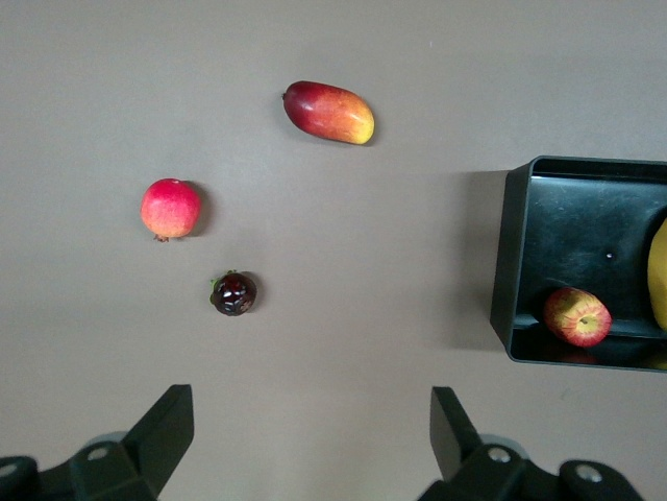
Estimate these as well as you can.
1. Give me the range from the camera to the small dark round fruit near (235, 291). Report lengths in cm. Number only.
55
2. How far are you from the oblong red-yellow fruit near (327, 112)? Measure from the fingertips. Report lengths in cm. Number only.
41
3. Robot self-check: advance 15 cm in gripper direction; still short of the pinkish-red round fruit near (170, 204)?
yes
4. Quick one: is the small dark round fruit near (235, 291) leftward of the tool tip?
yes
